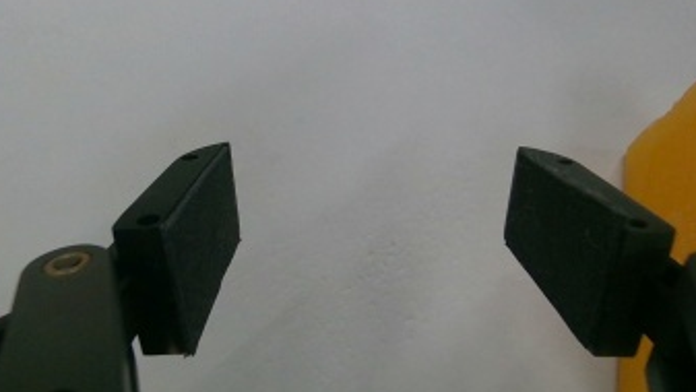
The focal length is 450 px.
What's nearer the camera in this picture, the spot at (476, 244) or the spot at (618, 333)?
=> The spot at (618, 333)
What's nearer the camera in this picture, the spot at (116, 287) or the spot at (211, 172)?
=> The spot at (116, 287)
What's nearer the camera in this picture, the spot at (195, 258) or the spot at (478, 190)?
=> The spot at (195, 258)
